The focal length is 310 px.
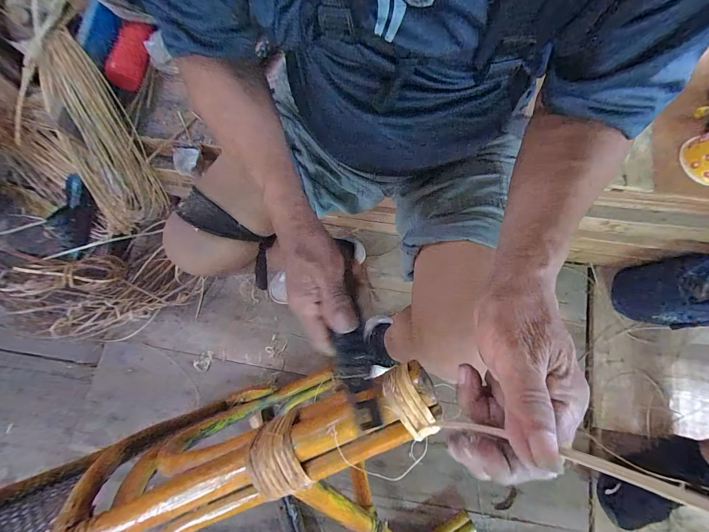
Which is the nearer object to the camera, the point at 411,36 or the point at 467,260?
the point at 411,36

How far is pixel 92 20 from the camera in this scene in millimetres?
547

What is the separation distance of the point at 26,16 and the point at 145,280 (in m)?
0.709

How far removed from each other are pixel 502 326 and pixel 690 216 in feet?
2.234

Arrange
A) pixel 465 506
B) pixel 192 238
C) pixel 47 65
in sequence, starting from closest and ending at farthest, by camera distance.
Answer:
pixel 192 238 → pixel 47 65 → pixel 465 506

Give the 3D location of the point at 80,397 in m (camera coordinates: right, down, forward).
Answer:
(-0.664, 0.319, 0.759)

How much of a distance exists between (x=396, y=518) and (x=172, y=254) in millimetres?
714

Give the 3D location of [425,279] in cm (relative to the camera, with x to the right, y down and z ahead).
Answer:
(8.5, 1.6, 37.5)

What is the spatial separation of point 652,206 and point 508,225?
0.538 m

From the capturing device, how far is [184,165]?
23.46 inches

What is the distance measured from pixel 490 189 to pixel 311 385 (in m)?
0.580

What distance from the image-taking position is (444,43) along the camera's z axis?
23.8 cm

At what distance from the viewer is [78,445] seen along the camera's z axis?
2.430 ft

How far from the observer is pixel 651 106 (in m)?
0.244

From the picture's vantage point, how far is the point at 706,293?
2.153ft

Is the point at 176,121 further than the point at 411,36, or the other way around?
the point at 176,121

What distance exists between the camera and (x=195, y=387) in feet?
2.459

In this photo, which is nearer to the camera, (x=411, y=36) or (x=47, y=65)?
(x=411, y=36)

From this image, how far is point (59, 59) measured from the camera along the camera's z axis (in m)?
0.526

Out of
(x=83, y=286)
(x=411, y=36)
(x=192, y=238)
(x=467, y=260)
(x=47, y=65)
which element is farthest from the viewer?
(x=83, y=286)

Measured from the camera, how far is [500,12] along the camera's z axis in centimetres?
20.6

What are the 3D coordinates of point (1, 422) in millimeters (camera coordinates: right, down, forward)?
(-839, 372, 745)

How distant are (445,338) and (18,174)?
50.80 inches
